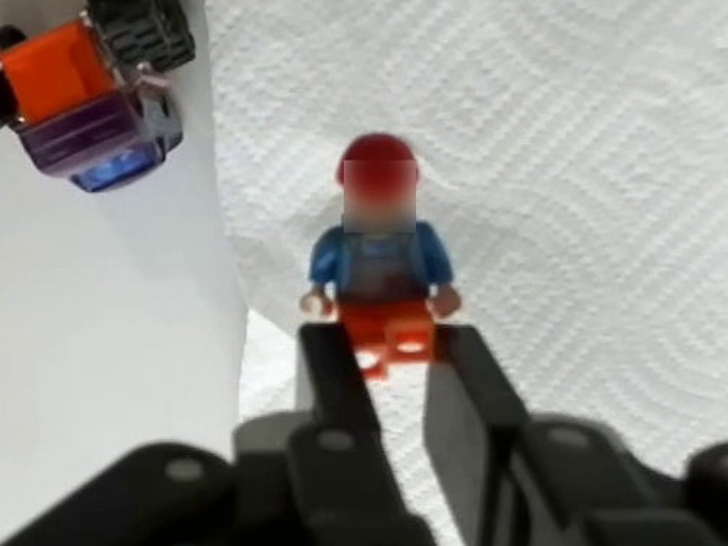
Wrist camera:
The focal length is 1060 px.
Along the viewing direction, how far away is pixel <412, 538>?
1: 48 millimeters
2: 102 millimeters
2

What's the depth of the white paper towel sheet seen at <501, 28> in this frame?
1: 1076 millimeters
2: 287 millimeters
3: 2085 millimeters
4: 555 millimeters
2

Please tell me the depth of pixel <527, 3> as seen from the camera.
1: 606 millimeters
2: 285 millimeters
2

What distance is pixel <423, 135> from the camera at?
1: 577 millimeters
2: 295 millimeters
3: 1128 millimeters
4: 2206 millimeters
2

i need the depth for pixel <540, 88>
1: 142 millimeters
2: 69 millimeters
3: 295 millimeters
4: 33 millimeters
3

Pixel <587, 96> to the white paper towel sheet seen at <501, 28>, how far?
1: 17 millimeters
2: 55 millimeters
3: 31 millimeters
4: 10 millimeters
3

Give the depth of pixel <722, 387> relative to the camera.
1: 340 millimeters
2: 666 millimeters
1

